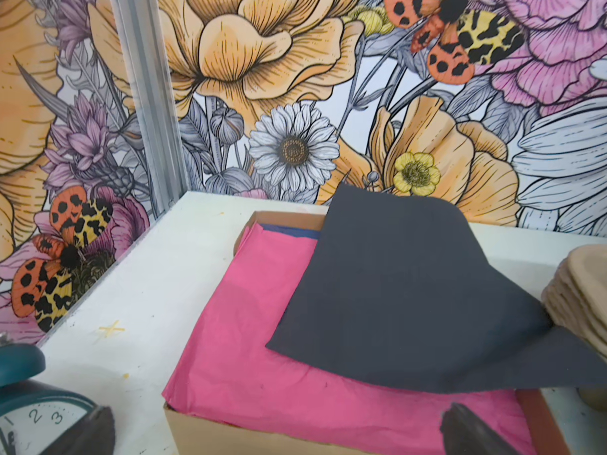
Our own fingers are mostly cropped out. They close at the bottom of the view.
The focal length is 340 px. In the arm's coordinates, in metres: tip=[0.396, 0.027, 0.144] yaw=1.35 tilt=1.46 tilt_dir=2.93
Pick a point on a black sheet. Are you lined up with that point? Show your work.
Black sheet: pixel (403, 313)
Spot straight below the gripper: below the picture
Error right in the picture ≈ 0.093 m
Error up in the picture ≈ 0.129 m
Picture right, in the arm's axes = (cos(yaw), sin(yaw)) = (cos(1.35), sin(1.35)) = (0.219, 0.976)
Picture up, in the arm's axes = (-sin(yaw), cos(yaw)) = (-0.976, 0.219)
Move = error right × picture right + error up × picture up = 0.093 × (0.219, 0.976) + 0.129 × (-0.976, 0.219) = (-0.106, 0.119) m
New position = tip + move = (0.396, 0.027) + (-0.106, 0.119) = (0.290, 0.146) m
Length of the move = √((-0.106)² + 0.119²) = 0.159 m
Lined up (within 0.02 m)? 0.159 ≥ 0.02, so no
